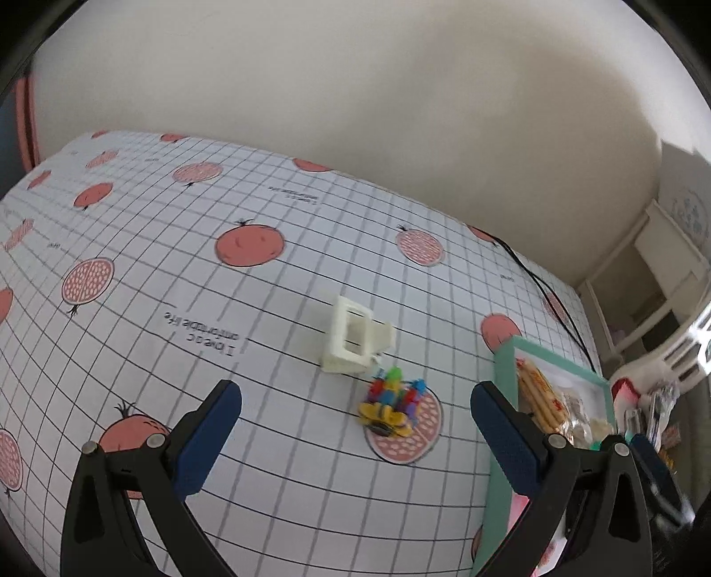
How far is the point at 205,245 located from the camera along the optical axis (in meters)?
0.236

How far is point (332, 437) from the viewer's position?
17.2 cm

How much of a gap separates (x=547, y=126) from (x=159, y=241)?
1.904ft

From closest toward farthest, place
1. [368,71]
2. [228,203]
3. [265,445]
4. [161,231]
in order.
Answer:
1. [265,445]
2. [161,231]
3. [228,203]
4. [368,71]

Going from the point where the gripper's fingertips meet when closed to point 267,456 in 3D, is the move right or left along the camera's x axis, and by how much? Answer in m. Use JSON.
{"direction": "left", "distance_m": 0.056}

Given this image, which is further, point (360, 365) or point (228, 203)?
point (228, 203)

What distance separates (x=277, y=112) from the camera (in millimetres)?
390

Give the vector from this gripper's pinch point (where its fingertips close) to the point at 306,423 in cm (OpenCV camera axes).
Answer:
(-3.3, 4.6, 4.3)

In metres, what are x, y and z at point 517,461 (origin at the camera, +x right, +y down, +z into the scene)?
(0.052, 0.050, 0.065)

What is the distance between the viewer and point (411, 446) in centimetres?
18.2

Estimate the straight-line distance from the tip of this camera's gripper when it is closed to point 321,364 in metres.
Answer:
0.074

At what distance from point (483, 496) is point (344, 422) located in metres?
0.137

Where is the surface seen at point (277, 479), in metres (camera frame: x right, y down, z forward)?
(-0.049, 0.112, 0.144)

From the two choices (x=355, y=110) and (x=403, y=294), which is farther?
(x=355, y=110)

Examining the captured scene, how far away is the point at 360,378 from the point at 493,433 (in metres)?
0.132

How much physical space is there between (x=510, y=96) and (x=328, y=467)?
53.2 centimetres

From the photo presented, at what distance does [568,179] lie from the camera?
34.9 centimetres

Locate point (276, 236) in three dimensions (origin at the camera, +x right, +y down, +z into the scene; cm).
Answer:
(-8.1, -7.2, 26.9)

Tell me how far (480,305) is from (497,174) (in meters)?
0.275

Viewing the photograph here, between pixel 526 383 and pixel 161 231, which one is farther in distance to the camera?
pixel 161 231

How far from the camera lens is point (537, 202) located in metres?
0.407

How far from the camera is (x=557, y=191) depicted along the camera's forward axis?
0.375 meters

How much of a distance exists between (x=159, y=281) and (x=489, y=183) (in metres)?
0.513

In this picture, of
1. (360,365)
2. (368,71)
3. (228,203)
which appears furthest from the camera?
(368,71)

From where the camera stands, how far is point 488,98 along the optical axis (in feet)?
0.991

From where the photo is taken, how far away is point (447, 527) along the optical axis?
0.145 metres

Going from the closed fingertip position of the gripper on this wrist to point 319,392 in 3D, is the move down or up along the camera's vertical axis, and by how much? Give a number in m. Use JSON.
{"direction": "down", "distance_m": 0.028}
